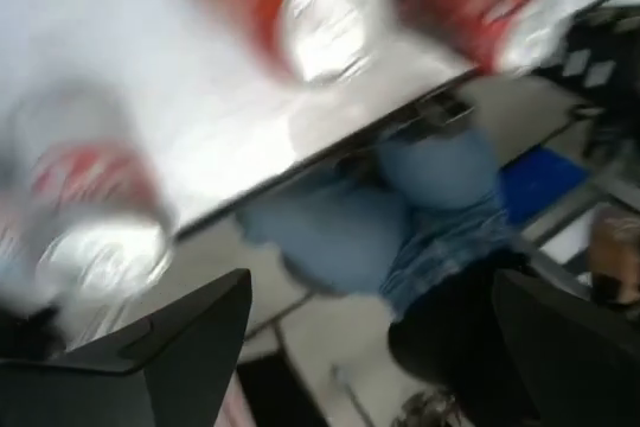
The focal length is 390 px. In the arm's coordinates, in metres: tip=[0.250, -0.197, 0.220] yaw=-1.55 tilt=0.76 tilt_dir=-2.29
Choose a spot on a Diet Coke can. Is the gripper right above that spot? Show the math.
Diet Coke can: at (101, 221)
Where the gripper would land: (144, 31)
Error right in the picture ≈ -0.063 m
Error up in the picture ≈ -0.024 m
Picture right, in the arm's axes = (cos(yaw), sin(yaw)) = (cos(-1.55), sin(-1.55)) = (0.021, -1.000)
Picture up, in the arm's axes = (-sin(yaw), cos(yaw)) = (1.000, 0.021)
Move = error right × picture right + error up × picture up = -0.063 × (0.021, -1.000) + (-0.024) × (1.000, 0.021) = (-0.025, 0.062) m
New position = tip + move = (0.250, -0.197) + (-0.025, 0.062) = (0.225, -0.135) m
Distance to move = √((-0.025)² + 0.062²) = 0.067 m
Lined up (within 0.02 m)? 0.067 ≥ 0.02, so no
